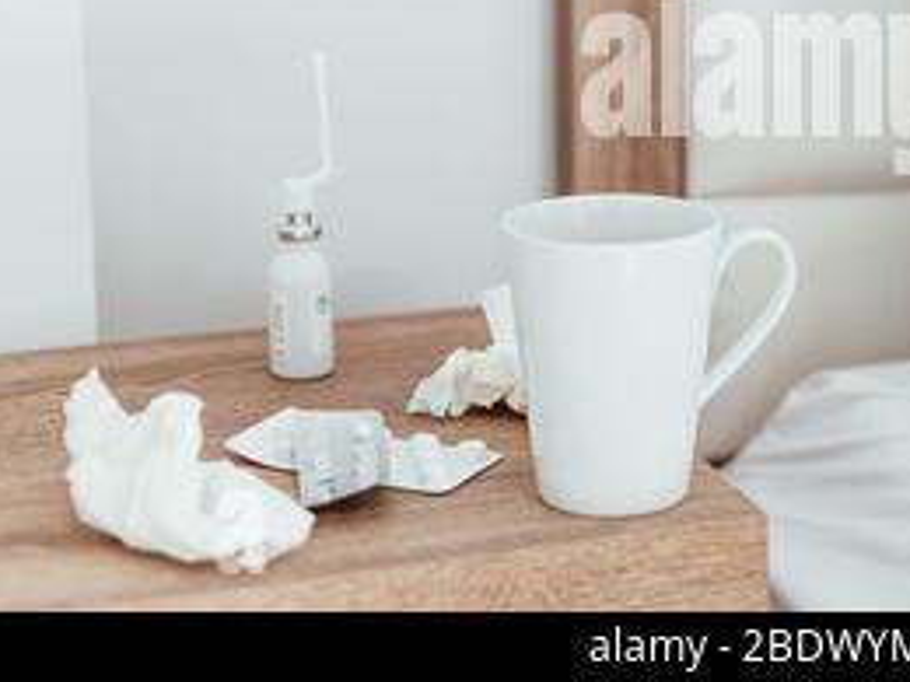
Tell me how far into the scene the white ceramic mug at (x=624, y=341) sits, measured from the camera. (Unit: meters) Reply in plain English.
The depth of the white ceramic mug at (x=624, y=341) is 1.34 m.

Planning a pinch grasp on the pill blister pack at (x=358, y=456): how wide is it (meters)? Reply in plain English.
The pill blister pack at (x=358, y=456) is approximately 0.04 m in width.

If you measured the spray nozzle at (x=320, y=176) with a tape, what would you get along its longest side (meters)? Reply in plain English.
At its longest, the spray nozzle at (x=320, y=176) measures roughly 0.09 m.

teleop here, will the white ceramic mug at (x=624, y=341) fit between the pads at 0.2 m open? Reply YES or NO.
YES

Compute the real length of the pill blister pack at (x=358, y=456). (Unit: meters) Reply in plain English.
Along its longest axis, the pill blister pack at (x=358, y=456) measures 0.11 m.

